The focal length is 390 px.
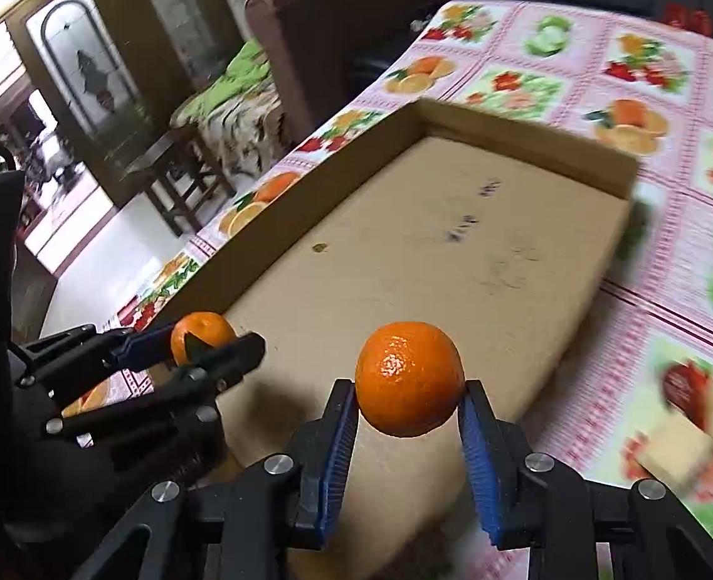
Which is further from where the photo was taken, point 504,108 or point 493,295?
point 504,108

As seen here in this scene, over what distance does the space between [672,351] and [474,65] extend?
0.370 metres

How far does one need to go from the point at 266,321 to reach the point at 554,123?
293mm

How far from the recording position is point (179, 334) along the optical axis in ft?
0.579

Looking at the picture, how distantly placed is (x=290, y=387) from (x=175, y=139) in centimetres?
178.7

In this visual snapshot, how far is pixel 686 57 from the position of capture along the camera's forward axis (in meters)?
0.247

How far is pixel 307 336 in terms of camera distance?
0.233m

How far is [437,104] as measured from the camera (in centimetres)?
30.4

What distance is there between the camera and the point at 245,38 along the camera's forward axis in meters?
2.686

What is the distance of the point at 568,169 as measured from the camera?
247mm

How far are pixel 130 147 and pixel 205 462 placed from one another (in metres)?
3.138

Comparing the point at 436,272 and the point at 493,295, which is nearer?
the point at 493,295

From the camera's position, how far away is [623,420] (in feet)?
0.481

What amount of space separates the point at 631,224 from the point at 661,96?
0.193 meters

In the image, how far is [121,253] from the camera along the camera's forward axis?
212.7 centimetres

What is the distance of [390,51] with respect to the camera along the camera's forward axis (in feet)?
3.903

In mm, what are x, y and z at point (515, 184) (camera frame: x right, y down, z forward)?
(115, -78, 258)

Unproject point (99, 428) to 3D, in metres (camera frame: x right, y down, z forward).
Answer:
(-0.089, 0.046, 0.103)

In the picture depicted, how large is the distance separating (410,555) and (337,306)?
0.150 meters

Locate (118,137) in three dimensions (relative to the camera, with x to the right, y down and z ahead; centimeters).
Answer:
(-184.1, -113.0, 236.2)

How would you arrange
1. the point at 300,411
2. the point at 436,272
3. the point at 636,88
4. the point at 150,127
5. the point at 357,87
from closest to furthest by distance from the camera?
the point at 300,411 < the point at 436,272 < the point at 636,88 < the point at 357,87 < the point at 150,127

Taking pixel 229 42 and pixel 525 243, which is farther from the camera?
pixel 229 42

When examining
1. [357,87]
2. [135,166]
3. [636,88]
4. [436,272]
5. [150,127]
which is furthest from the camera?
[150,127]
